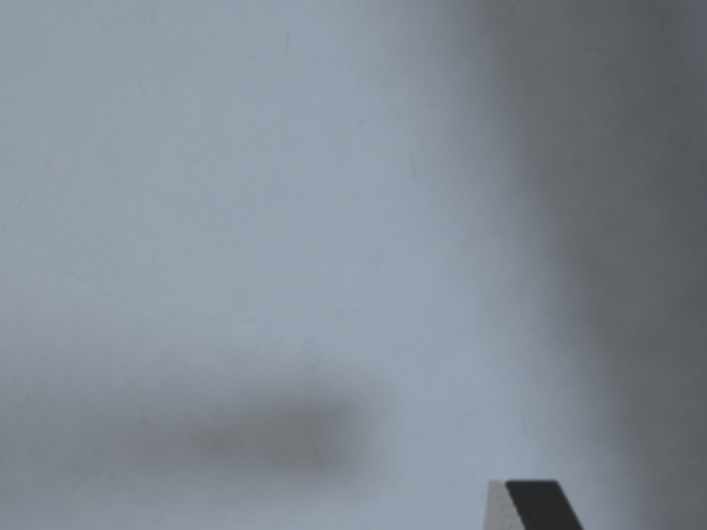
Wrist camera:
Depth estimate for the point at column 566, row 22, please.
12.7 cm, roughly.
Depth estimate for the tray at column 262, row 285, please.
13.7 cm, roughly.
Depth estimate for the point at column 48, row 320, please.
13.6 cm, roughly.
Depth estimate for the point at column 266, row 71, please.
12.6 cm, roughly.
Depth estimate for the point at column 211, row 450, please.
14.6 cm, roughly.
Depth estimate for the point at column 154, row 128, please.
12.8 cm, roughly.
